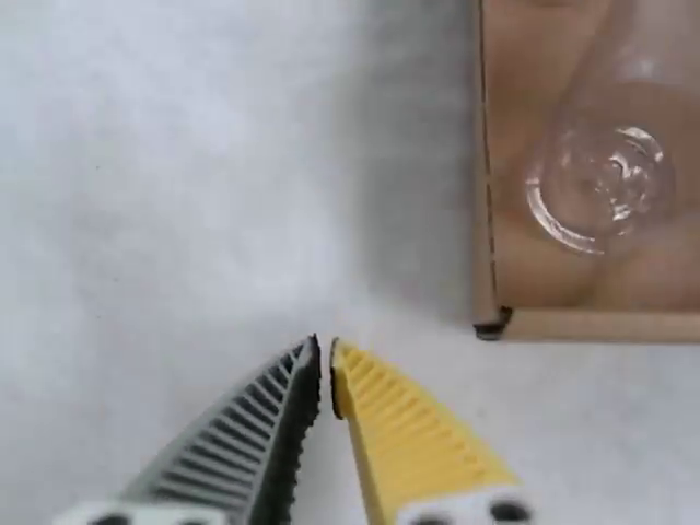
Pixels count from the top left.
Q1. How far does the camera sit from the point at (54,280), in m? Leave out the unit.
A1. 0.169

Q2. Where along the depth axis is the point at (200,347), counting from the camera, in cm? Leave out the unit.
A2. 16.4

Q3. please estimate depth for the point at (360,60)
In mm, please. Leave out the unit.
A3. 163

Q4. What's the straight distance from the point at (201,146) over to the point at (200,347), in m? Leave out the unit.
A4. 0.067

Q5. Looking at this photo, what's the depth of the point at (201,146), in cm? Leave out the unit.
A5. 16.5

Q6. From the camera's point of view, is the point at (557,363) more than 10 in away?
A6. No.

